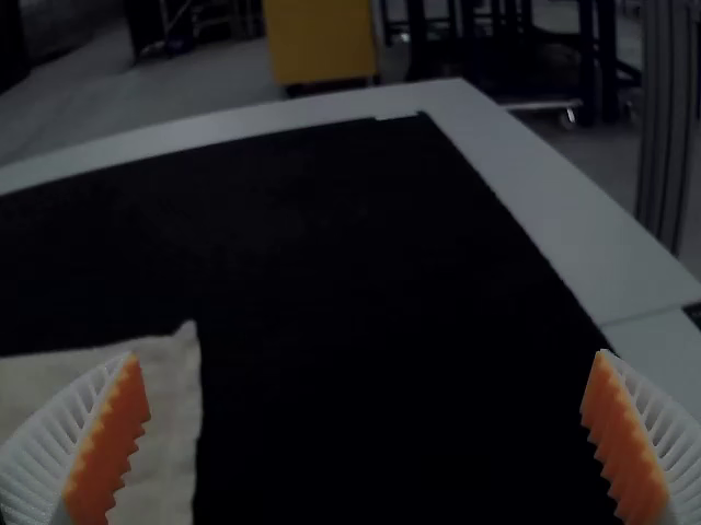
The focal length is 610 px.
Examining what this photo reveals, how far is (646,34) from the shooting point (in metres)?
0.845

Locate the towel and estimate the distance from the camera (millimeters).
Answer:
(170,410), 379 millimeters

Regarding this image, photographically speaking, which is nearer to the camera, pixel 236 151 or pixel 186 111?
pixel 236 151

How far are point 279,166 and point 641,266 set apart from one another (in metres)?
0.463

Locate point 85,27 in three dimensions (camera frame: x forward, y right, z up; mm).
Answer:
(6841, -3772, 3437)

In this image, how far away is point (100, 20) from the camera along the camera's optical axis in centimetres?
691.9

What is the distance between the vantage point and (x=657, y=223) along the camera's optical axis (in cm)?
98.0

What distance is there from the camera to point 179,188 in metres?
0.734

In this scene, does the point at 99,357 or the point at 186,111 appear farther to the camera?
the point at 186,111

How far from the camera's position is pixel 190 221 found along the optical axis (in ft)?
2.098

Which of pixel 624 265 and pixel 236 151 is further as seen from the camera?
pixel 236 151

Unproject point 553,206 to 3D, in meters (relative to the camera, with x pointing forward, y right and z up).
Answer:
(0.602, 0.204, 0.073)

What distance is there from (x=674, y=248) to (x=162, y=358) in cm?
92.5

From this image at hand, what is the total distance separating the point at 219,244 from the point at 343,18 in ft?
11.873

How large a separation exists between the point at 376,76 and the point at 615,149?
187.1 centimetres

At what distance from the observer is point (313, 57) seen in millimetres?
3940

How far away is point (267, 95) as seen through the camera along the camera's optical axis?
4137mm

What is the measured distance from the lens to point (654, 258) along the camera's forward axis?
495 millimetres
